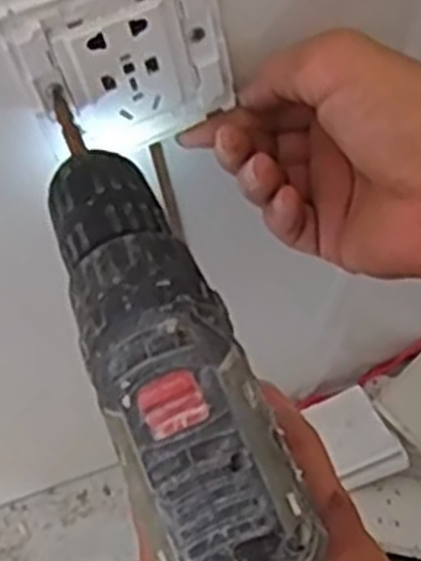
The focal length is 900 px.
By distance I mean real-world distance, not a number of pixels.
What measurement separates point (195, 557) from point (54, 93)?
0.674 feet

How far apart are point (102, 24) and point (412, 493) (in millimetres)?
444

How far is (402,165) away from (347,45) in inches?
1.89

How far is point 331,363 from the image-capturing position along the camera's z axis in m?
0.721

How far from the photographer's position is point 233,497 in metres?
0.249

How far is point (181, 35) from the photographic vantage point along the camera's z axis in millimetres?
373

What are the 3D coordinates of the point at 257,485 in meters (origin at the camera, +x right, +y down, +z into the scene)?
(0.013, 0.059, 0.253)

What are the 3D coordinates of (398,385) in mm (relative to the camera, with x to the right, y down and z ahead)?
(145, 81, 687)

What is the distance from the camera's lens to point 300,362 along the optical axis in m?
0.717

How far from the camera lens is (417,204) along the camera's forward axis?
1.110 feet

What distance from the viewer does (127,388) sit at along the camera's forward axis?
10.76 inches

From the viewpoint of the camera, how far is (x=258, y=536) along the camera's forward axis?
0.797 feet

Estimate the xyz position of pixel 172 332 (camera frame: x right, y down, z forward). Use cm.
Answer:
(-1.2, 1.6, 27.7)

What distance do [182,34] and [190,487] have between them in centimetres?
19.9

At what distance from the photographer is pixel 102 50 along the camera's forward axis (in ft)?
1.183

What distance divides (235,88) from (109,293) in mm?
149

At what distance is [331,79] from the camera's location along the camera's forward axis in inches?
13.43
